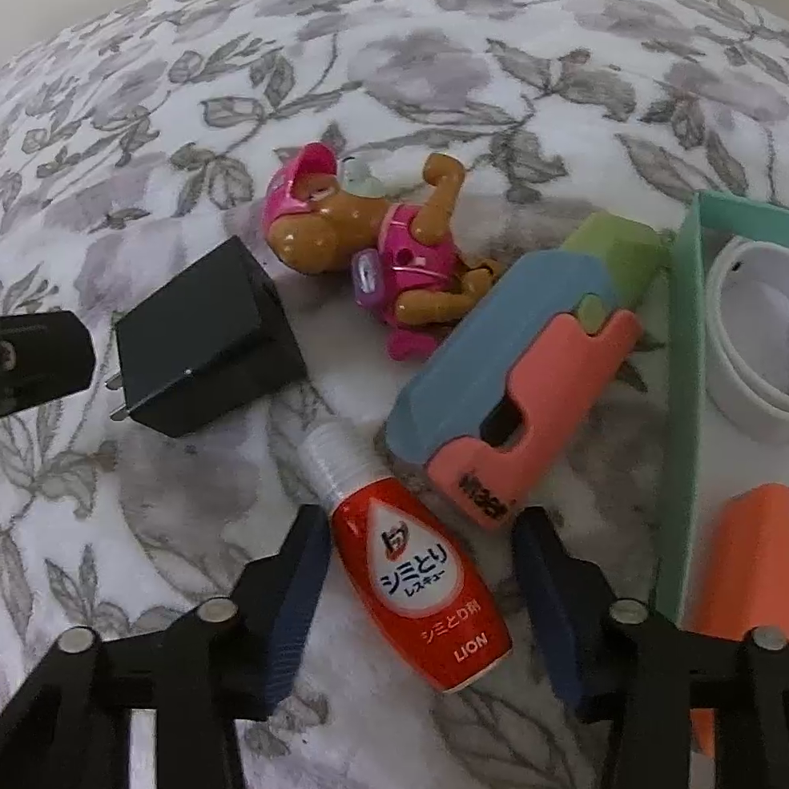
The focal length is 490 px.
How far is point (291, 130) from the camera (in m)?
0.19
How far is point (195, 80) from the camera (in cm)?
23.1
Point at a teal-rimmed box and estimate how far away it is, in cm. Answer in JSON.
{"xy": [712, 211], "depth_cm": 12.2}
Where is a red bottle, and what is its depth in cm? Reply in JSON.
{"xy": [418, 584], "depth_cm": 10.3}
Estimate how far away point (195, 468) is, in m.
0.14
